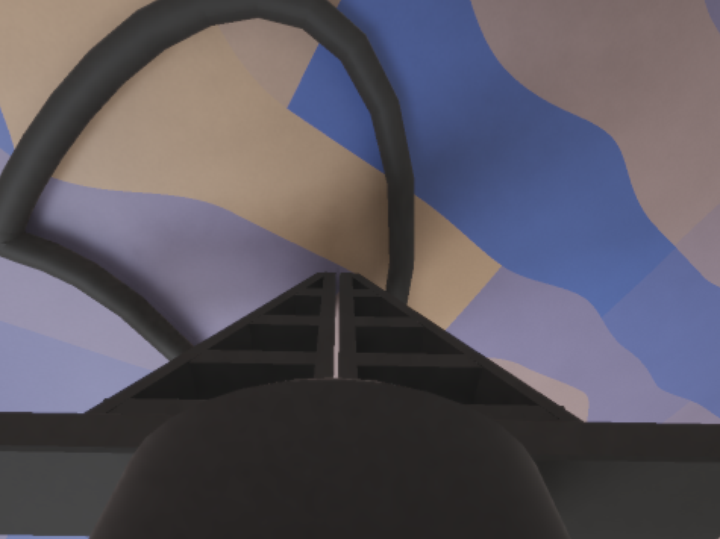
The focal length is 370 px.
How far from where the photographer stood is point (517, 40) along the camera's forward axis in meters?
0.083

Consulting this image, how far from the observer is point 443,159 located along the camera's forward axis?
0.091 metres

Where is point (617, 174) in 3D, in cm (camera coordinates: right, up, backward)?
(7.2, 2.6, -10.6)

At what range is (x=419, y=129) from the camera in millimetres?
87

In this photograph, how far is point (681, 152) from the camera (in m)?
0.107

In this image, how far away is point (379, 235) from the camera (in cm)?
9.7

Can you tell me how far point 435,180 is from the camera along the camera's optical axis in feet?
0.307

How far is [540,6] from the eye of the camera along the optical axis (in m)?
0.081

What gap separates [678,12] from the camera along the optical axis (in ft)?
0.292

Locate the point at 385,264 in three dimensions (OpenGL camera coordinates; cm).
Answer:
(0.7, 0.2, -10.1)

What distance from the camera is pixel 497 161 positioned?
0.312ft

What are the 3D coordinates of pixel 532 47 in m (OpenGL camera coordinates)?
(0.039, 0.050, -0.084)
